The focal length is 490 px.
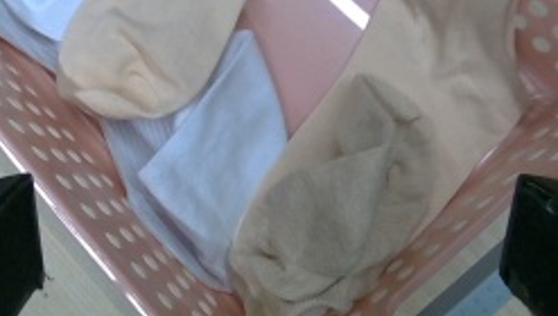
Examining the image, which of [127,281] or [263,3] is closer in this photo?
[127,281]

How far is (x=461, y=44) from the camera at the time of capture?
24.5cm

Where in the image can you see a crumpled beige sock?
[380, 195]

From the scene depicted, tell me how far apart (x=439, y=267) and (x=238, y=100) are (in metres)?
0.12

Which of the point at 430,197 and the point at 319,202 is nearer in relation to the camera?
the point at 319,202

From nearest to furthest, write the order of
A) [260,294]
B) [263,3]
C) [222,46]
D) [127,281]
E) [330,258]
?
[127,281]
[330,258]
[260,294]
[222,46]
[263,3]

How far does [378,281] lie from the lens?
225 mm

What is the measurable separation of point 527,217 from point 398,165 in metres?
0.15

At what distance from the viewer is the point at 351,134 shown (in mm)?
251

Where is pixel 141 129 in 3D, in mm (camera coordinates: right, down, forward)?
(-70, -14, 245)

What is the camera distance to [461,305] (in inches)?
6.70

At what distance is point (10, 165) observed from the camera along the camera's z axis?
0.826 ft

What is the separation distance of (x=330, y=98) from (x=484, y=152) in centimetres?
7.9

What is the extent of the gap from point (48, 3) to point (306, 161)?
15.8 centimetres

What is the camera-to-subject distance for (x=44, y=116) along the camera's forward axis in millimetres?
222

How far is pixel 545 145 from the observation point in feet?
0.73

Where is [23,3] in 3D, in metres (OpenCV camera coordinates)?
(-0.133, -0.081, 0.244)

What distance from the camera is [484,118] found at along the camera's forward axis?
0.25 metres
